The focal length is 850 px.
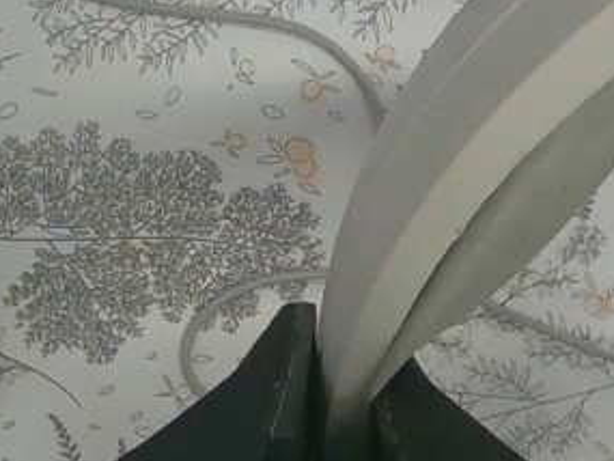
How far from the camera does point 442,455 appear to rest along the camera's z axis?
83 millimetres

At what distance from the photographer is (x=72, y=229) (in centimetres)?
32.0

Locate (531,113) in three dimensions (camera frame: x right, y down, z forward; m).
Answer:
(0.024, -0.013, 0.090)

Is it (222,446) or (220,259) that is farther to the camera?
(220,259)

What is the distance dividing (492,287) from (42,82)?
0.805 ft

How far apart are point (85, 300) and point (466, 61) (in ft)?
0.821

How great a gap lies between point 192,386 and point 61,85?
125 mm

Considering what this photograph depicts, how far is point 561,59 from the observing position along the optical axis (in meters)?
0.087

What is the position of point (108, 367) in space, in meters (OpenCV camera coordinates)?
(-0.076, 0.052, 0.328)

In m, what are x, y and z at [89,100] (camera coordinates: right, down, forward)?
(-0.080, -0.048, 0.317)

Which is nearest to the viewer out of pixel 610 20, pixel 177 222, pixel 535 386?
pixel 610 20

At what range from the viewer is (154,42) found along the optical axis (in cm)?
32.0

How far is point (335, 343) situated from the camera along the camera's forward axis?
0.109 meters

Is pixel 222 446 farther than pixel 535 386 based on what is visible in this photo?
No

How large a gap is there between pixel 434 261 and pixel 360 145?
0.245 meters

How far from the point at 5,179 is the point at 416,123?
0.244 meters

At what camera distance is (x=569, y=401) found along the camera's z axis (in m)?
0.373

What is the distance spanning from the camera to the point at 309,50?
0.332 m

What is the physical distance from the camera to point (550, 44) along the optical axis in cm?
8.8

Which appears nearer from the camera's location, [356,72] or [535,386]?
[356,72]

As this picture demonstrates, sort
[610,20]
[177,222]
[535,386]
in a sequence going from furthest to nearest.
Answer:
1. [535,386]
2. [177,222]
3. [610,20]

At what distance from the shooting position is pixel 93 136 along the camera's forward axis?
0.318 meters

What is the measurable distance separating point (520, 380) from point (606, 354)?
0.043m
